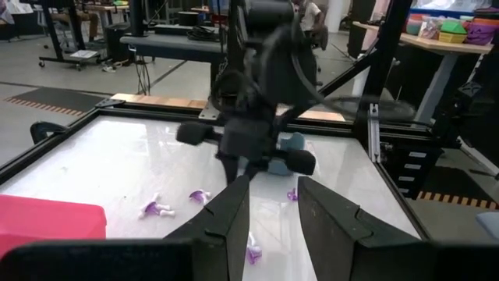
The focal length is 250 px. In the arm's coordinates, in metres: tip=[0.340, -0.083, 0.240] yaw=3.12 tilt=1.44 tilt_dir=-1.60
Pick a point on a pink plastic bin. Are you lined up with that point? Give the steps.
Pink plastic bin: pixel (37, 219)
Where the gripper would land if lowered vertically: below the image
Gap right in the image: about -0.280 m
Gap up in the image: about 0.162 m
Image right, in the arm's axes = (cos(yaw), sin(yaw)) = (cos(3.12), sin(3.12)) = (-1.000, 0.022)
Image up, in the arm's axes = (-sin(yaw), cos(yaw)) = (-0.022, -1.000)
Move = gap right * image right + gap up * image up = -0.280 * (-1.000, 0.022) + 0.162 * (-0.022, -1.000) = (0.276, -0.168) m
Goal = tip + move = (0.340, -0.083) + (0.276, -0.168) = (0.616, -0.251) m
Distance to move = sqrt(0.276^2 + (-0.168)^2) = 0.323 m
Lined up (within 0.02 m)? 0.323 >= 0.02, so no
